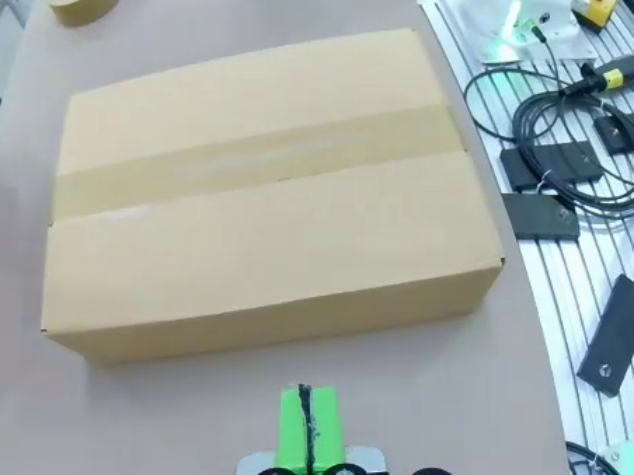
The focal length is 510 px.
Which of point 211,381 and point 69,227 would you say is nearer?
point 69,227

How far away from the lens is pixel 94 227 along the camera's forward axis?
1.263 feet

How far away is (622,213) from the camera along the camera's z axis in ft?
2.016

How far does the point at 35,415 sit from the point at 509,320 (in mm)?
460

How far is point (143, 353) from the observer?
0.416 m

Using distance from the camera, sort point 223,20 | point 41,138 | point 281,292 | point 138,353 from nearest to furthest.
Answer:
point 281,292
point 138,353
point 41,138
point 223,20

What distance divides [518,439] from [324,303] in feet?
0.693

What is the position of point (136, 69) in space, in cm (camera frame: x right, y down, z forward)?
(-23.0, -22.4, 61.1)

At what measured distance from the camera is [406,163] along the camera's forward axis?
391 mm

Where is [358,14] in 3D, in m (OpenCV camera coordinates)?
(0.059, -0.292, 0.622)

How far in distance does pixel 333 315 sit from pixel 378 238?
0.232 ft

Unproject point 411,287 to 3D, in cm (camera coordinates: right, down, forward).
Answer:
(6.8, 3.6, 36.0)

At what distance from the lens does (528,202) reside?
0.639 m

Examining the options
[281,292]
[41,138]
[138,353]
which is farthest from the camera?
[41,138]

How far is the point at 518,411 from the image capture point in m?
0.400

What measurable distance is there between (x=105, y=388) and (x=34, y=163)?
0.309 meters

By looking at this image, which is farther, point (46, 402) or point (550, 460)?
point (46, 402)

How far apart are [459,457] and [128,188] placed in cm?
35.6

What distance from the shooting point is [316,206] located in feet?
1.249

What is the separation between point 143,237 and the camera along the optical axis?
37.8 centimetres

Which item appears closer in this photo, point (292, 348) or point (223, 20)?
point (292, 348)

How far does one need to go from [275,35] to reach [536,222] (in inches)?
16.18

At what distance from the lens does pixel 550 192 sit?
648mm
